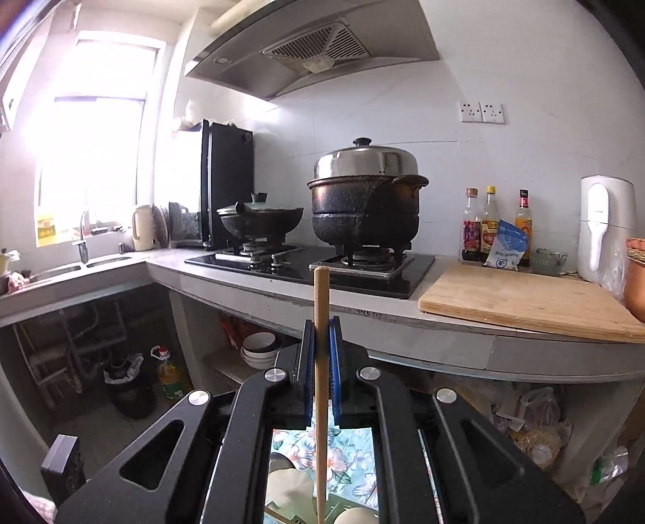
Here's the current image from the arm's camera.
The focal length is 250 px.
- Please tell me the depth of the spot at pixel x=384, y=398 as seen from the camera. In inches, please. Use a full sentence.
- Looking through the camera, the spot at pixel x=384, y=398 is about 2.6in away.
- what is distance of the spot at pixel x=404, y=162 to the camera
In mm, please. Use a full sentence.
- The estimated depth of the spot at pixel x=404, y=162 from the camera is 490mm.
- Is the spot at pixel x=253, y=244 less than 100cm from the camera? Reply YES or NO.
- YES
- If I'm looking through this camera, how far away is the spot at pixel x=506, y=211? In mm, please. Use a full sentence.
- The spot at pixel x=506, y=211 lies at roughly 641mm from the camera.
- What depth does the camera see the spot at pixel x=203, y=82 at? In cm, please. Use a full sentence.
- Seen from the camera, the spot at pixel x=203, y=82 lies at a depth of 109.6cm.
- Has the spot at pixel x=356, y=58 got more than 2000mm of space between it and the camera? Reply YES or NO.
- NO
